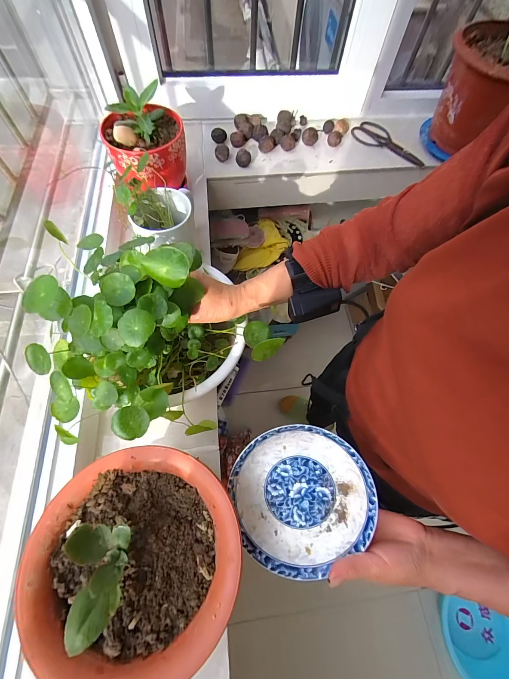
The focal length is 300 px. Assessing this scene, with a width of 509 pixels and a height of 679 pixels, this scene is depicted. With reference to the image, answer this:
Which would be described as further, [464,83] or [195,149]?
[195,149]

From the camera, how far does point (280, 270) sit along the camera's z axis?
0.397 m

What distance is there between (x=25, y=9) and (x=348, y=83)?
0.739 metres

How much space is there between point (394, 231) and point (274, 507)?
340 mm

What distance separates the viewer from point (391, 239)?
346 mm

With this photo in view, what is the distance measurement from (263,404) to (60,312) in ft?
3.544

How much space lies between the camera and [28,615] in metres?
0.246

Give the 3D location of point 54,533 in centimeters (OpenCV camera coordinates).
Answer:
(-18.8, 18.2, 27.9)

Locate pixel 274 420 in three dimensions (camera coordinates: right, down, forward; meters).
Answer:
(0.086, 0.354, 1.301)

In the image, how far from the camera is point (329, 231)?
0.392 m

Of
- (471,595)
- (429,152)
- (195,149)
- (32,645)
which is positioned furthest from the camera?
(195,149)

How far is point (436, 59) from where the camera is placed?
1236mm

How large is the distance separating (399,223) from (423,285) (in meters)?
0.106

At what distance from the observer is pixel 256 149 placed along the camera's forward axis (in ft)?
2.363

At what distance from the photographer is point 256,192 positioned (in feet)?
2.363

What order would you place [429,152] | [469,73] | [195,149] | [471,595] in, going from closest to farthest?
1. [471,595]
2. [469,73]
3. [429,152]
4. [195,149]

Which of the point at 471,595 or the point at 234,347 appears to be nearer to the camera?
the point at 471,595

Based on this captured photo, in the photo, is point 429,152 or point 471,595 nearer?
point 471,595

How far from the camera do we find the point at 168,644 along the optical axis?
0.257 m

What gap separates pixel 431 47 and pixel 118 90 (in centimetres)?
130.2

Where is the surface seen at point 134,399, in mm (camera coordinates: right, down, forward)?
(-143, 71, 353)

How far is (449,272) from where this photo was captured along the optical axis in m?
0.237

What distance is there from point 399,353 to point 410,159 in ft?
2.094
